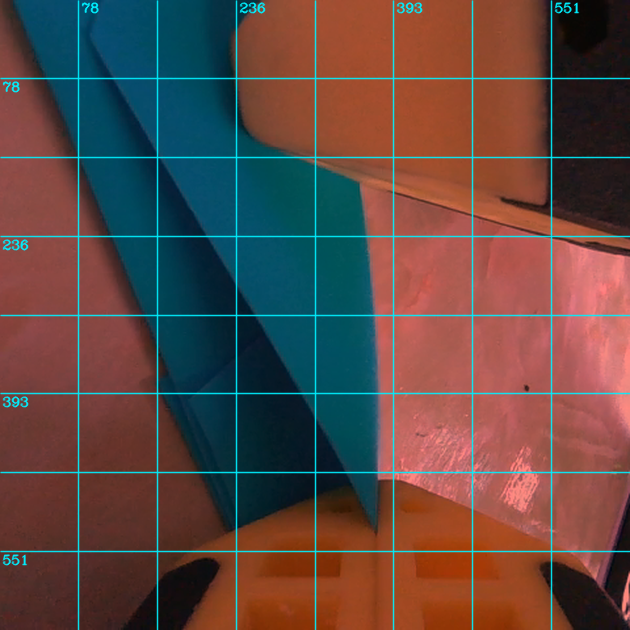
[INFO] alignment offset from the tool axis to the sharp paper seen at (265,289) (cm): left by 1; up by 4
